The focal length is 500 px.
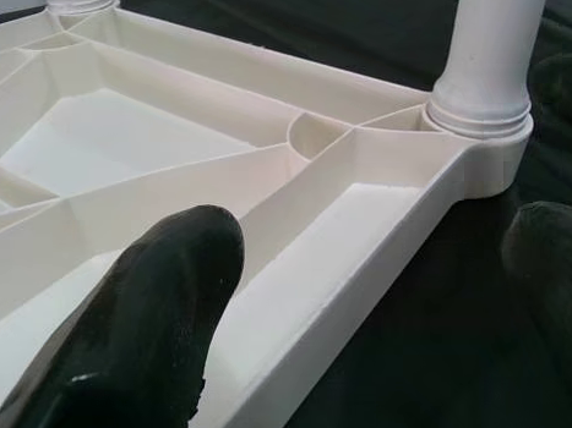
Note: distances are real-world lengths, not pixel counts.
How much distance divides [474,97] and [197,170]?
12.4cm

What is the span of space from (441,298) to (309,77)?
0.15m

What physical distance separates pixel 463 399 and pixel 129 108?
0.817ft

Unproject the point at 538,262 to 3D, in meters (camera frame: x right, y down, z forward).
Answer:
(0.045, 0.009, 0.085)

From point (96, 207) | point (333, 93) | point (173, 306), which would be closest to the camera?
point (173, 306)

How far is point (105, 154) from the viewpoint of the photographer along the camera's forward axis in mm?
270

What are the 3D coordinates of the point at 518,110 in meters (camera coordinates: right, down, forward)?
(0.105, -0.047, 0.214)

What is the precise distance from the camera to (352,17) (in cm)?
41.2

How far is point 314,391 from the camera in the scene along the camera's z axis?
0.529ft

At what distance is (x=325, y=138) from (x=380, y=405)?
0.13 metres

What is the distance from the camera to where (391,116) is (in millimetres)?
234

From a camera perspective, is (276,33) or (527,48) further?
(276,33)

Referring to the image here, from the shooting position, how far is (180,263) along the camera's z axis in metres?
0.08

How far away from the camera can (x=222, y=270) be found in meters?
0.09

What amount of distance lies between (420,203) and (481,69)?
0.237ft

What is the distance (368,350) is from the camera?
0.559ft

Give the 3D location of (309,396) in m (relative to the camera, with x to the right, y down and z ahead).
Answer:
(0.008, 0.058, 0.160)

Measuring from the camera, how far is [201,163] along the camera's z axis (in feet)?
0.68

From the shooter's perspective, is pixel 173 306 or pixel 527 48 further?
pixel 527 48

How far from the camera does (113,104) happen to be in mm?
316

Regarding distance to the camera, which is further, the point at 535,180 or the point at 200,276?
the point at 535,180

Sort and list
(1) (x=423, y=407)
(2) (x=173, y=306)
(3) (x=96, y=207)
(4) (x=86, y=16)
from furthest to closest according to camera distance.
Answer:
(4) (x=86, y=16) → (3) (x=96, y=207) → (1) (x=423, y=407) → (2) (x=173, y=306)

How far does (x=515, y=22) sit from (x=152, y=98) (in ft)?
0.68
